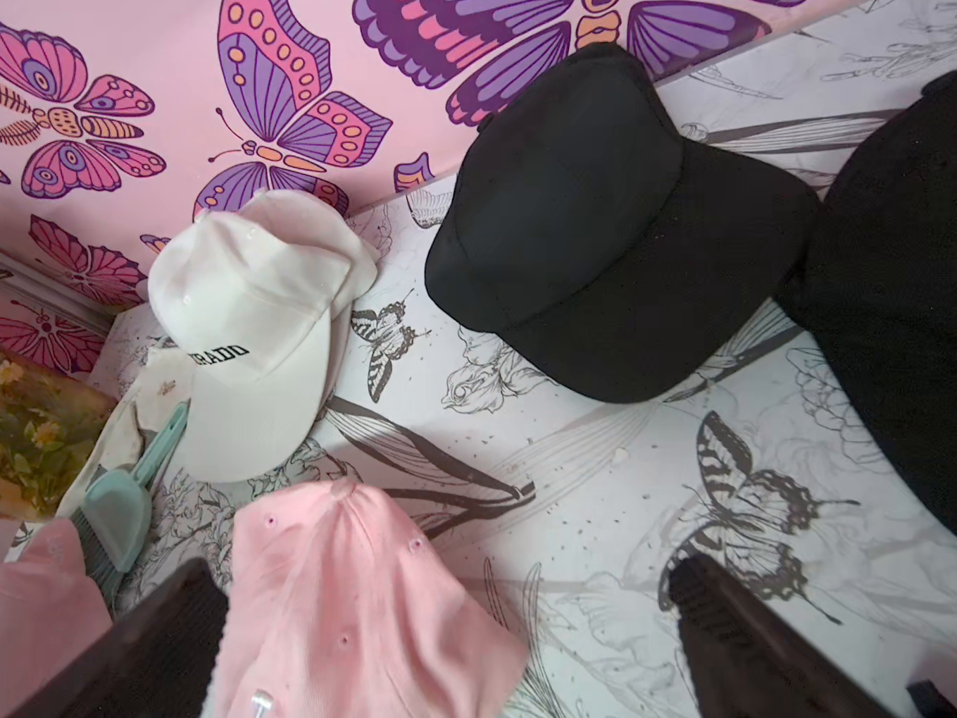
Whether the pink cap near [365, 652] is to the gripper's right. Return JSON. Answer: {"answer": false}
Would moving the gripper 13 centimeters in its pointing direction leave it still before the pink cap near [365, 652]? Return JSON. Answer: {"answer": false}
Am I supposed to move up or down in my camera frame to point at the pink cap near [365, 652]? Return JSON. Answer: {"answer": "down"}
